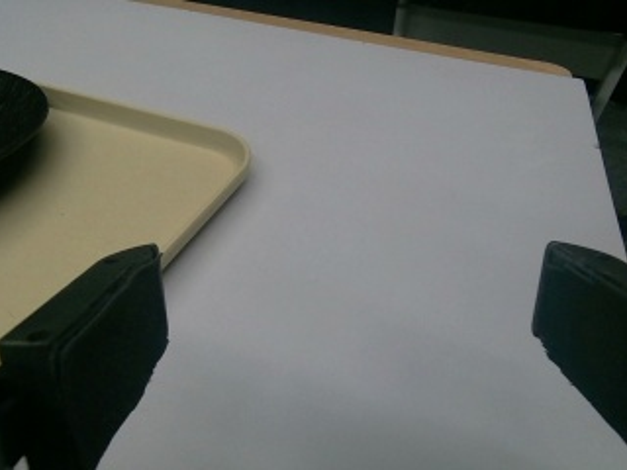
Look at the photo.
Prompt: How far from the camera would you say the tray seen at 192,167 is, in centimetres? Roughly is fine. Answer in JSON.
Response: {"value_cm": 26}

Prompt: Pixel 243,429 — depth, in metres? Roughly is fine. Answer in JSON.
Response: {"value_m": 0.15}

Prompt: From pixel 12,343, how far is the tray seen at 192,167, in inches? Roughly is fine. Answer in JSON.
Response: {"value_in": 9}

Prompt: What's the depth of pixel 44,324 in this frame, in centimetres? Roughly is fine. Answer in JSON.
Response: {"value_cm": 6}

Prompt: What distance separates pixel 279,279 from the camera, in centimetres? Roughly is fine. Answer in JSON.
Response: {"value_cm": 20}

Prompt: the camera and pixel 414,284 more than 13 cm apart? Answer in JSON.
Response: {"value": true}

